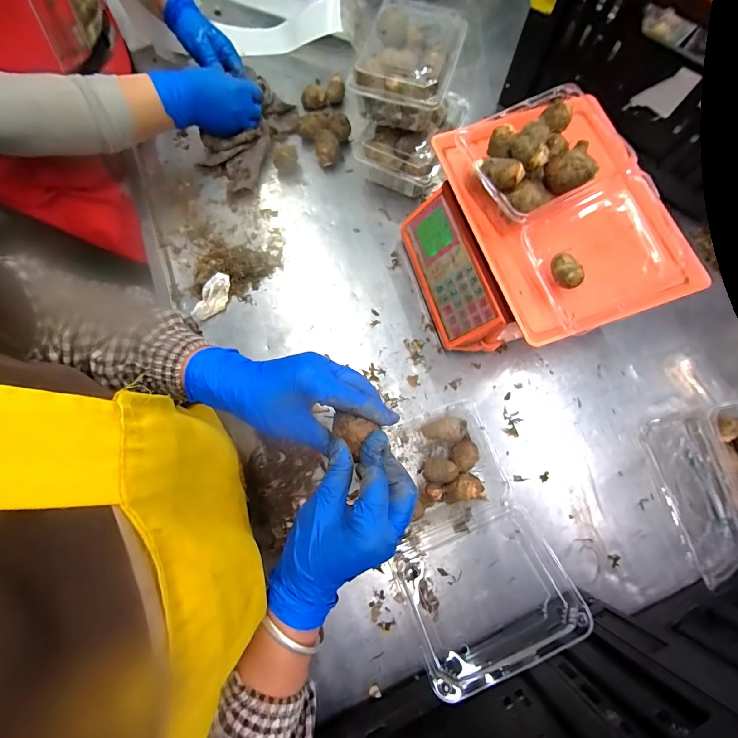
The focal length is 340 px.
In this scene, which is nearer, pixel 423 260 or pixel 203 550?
pixel 203 550

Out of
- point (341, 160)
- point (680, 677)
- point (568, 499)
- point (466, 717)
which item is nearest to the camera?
point (680, 677)

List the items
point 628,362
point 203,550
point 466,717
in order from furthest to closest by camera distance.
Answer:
point 628,362 → point 466,717 → point 203,550

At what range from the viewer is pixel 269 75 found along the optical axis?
0.603 meters

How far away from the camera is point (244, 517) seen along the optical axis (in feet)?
1.010

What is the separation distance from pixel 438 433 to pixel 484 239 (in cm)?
24.6

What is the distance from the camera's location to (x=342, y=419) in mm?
292

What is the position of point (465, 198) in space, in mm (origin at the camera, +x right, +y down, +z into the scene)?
(120, -211, 427)

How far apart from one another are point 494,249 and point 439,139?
0.160m

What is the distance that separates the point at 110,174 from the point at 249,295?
12.20 inches

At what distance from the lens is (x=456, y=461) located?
0.438 m

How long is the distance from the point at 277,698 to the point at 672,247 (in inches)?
22.26

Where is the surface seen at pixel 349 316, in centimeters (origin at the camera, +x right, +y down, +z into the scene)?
(-2.8, -7.7, 50.5)

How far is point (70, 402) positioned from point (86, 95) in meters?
0.487

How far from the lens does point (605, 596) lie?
1.380 feet

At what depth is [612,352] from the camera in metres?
0.502

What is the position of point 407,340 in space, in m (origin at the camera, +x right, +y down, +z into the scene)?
(0.056, -0.041, 0.500)

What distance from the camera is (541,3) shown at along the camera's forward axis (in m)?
0.459

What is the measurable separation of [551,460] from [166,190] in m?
0.712

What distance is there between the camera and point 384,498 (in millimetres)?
256

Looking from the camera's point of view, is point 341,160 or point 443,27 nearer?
point 443,27

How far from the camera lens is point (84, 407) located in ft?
0.557

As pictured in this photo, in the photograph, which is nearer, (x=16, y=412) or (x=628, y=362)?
(x=16, y=412)
